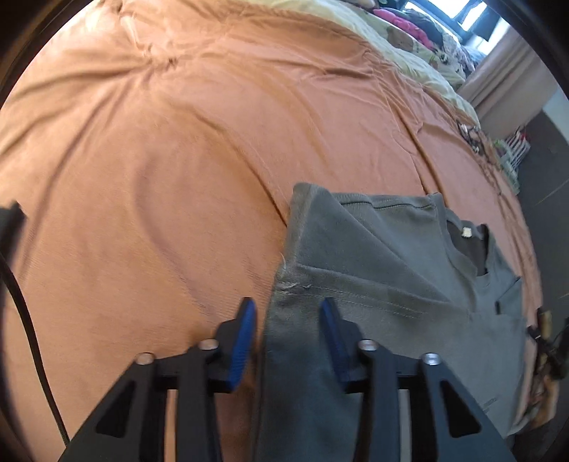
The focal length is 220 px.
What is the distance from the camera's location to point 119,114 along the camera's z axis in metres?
0.158

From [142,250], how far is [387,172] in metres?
0.259

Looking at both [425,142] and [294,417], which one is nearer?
[294,417]

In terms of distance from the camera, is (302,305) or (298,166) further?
(298,166)

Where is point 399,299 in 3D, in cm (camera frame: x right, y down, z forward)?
(8.9, 4.2, 15.2)

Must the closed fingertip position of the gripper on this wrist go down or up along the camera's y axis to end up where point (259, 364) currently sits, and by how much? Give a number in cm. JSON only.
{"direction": "down", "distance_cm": 3.3}

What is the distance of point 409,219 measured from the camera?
0.197m

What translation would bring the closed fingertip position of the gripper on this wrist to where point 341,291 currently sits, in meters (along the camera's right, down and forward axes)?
(0.037, -0.005, 0.007)

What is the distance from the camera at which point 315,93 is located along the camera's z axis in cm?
26.2

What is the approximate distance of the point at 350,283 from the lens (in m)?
0.141

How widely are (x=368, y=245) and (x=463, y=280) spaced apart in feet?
0.503

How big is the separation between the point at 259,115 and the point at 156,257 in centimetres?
17.9

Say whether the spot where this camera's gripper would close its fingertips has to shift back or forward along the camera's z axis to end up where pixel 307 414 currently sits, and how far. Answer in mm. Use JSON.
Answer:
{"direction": "back", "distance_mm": 32}

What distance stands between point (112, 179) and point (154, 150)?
4.5 cm

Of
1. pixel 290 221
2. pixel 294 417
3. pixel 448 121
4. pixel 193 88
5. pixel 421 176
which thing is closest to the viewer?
pixel 294 417

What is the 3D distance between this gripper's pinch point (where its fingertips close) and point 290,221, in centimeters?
5.5

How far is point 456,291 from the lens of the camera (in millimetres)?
181

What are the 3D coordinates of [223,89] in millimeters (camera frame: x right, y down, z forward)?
(-79, -197, 214)

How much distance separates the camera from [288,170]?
0.601ft

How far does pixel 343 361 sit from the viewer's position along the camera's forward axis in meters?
0.067

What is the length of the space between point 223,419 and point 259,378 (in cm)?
3.8

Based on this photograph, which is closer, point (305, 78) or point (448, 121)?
point (305, 78)

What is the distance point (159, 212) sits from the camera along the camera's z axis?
135 mm

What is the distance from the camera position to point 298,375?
10.8cm

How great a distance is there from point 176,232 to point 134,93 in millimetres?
226

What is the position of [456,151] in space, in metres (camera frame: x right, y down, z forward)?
(0.415, -0.230, 0.372)

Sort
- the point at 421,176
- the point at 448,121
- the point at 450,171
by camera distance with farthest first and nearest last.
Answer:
1. the point at 448,121
2. the point at 450,171
3. the point at 421,176
